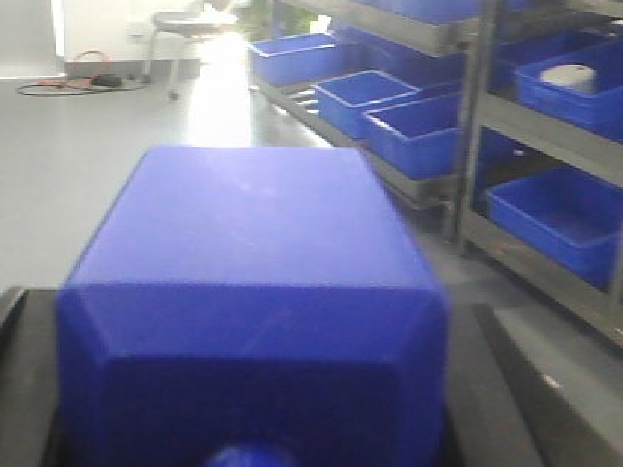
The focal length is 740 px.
1. is the spot at (622,154) more distant from the lens than the spot at (321,236)
Yes.
2. nearer the camera? the spot at (32,147) or the spot at (312,286)
The spot at (312,286).
3. Give me the depth of the spot at (195,260).
8.7 centimeters.
4. Depth of the spot at (76,171) from the viewer?
287.6 centimeters.
5. What's the depth to the spot at (468,339)?
10.1 centimeters.
6. what is distance between the spot at (321,236) and the spot at (468,339)
2.4 centimeters.
7. Distance from the spot at (622,154) to the spot at (312,286)?
176.5 centimeters.
8. What is the direct line distance between the spot at (32,147) and the spot at (76,171)?
36.5 centimeters.
